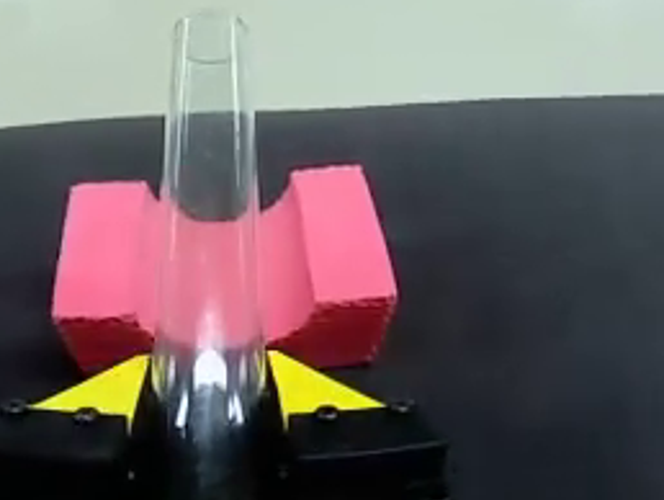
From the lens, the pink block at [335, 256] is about 13.0 cm away.
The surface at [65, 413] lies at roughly 8.4 cm from the camera.
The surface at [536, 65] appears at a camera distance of 167.0 cm.
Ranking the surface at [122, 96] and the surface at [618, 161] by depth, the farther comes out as the surface at [122, 96].
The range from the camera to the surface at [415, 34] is 170.7 cm.
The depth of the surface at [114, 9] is 168.3 cm.
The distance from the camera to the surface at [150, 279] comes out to 12.8 cm.
